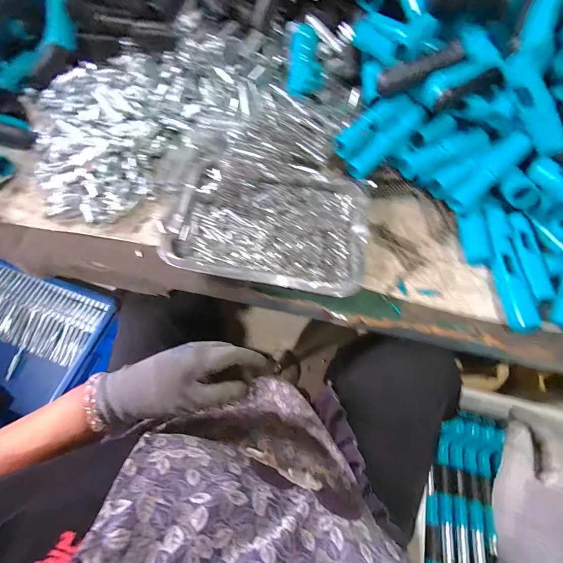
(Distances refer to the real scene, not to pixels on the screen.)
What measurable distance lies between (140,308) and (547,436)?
559 millimetres

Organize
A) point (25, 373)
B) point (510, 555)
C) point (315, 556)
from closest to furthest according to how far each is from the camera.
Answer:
point (315, 556) < point (510, 555) < point (25, 373)

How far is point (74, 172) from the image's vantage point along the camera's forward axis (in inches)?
16.31

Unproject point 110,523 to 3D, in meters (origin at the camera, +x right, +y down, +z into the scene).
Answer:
(-0.099, 0.141, 0.169)

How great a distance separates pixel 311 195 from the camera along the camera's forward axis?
0.420 metres

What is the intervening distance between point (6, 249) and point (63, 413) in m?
0.255

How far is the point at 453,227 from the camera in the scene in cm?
40.8

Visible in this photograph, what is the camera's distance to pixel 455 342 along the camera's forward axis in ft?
1.202

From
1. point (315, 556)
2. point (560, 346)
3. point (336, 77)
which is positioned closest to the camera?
point (315, 556)

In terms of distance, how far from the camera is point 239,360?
1.080ft

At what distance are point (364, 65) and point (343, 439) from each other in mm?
537

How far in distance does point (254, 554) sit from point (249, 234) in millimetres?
317

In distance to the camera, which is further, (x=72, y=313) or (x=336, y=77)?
(x=72, y=313)

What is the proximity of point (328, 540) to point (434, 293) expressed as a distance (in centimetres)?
28.8

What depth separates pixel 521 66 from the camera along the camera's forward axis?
1.143ft

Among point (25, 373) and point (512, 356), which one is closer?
point (512, 356)

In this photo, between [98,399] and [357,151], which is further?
[357,151]

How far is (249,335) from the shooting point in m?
0.947

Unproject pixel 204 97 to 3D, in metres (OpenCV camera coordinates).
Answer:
(-0.119, -0.284, 0.449)

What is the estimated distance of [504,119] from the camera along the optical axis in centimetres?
38.1

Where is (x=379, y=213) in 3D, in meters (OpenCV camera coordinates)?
(0.139, -0.096, 0.412)

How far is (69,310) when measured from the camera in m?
0.638

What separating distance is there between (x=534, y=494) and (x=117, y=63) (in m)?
0.723
